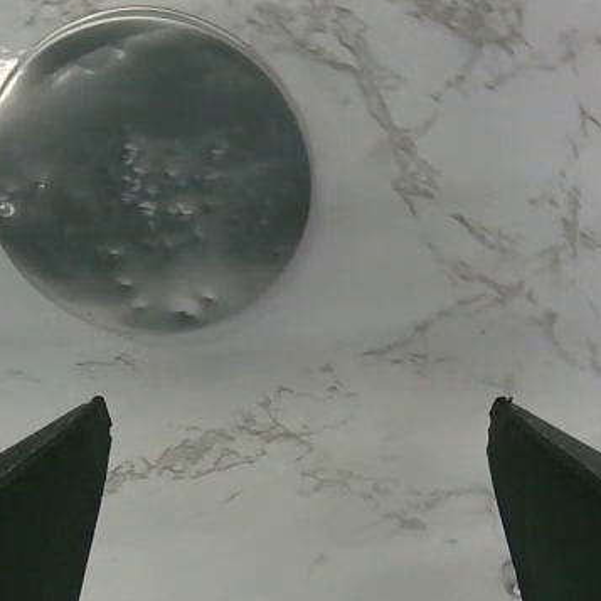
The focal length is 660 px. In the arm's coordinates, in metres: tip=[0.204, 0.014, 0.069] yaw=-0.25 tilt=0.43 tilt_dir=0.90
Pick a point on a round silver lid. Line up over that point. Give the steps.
Round silver lid: pixel (147, 155)
Where the gripper would land: (261, 311)
Error right in the image: about -0.029 m
Error up in the image: about 0.050 m
Image right, in the arm's axes = (cos(yaw), sin(yaw)) = (cos(-0.25), sin(-0.25)) = (0.969, -0.247)
Image up, in the arm's axes = (-sin(yaw), cos(yaw)) = (0.247, 0.969)
Move = error right * image right + error up * image up = -0.029 * (0.969, -0.247) + 0.050 * (0.247, 0.969) = (-0.016, 0.056) m
New position = tip + move = (0.204, 0.014) + (-0.016, 0.056) = (0.188, 0.070) m
Distance to move = sqrt((-0.016)^2 + 0.056^2) = 0.058 m
Lined up before the move (within 0.02 m)? 0.058 >= 0.02, so no
